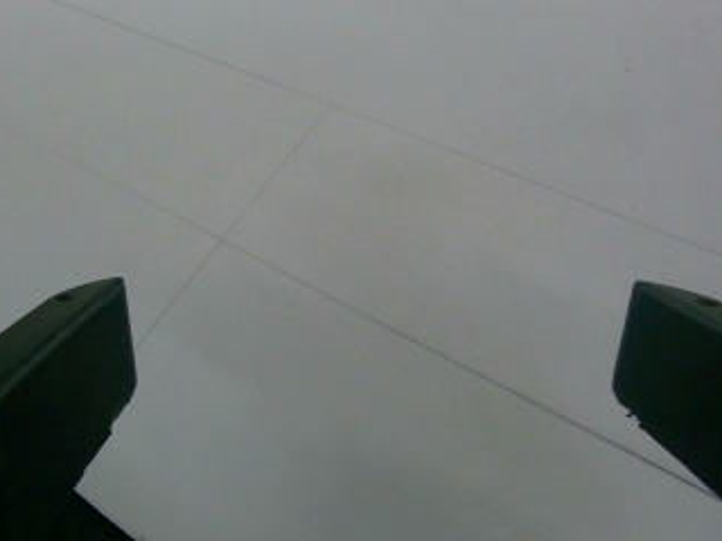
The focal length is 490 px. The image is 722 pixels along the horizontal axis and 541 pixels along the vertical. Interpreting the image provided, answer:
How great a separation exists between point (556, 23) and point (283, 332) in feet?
0.740

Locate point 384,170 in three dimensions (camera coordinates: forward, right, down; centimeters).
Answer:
(23.0, 1.0, -4.7)

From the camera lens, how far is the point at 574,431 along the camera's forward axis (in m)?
0.175

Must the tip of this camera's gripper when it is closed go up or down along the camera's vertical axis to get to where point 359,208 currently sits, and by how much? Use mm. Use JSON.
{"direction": "up", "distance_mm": 34}

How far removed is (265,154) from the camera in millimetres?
236

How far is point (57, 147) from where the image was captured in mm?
241

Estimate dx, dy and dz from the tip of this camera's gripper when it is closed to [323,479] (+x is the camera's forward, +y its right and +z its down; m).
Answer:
(0.055, -0.014, 0.065)

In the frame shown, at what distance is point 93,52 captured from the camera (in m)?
0.274

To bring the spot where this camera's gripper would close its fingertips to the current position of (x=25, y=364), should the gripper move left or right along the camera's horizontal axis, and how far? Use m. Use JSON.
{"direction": "left", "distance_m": 0.042}

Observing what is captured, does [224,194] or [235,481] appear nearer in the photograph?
[235,481]

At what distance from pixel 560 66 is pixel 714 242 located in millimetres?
114

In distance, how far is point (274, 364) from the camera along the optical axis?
18.7cm

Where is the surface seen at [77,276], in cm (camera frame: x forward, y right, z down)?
(20.6, -12.4, 0.2)

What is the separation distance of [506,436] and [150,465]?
12.6 cm

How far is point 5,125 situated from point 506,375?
27.9 centimetres

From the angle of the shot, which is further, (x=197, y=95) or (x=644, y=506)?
(x=197, y=95)

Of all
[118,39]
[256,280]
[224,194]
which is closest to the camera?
[256,280]

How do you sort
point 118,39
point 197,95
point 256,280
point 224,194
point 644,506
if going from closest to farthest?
1. point 644,506
2. point 256,280
3. point 224,194
4. point 197,95
5. point 118,39

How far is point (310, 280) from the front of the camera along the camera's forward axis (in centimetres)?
20.3

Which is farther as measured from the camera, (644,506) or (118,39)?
(118,39)

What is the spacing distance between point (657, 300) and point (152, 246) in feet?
0.627

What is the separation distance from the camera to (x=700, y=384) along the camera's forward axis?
0.081m

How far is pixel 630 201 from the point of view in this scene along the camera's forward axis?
0.719ft

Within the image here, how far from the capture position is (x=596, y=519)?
0.162 meters

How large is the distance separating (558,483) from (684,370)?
10.1 cm

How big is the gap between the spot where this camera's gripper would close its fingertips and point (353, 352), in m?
0.080

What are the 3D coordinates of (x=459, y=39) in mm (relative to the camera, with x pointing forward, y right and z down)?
(271, 53, -126)
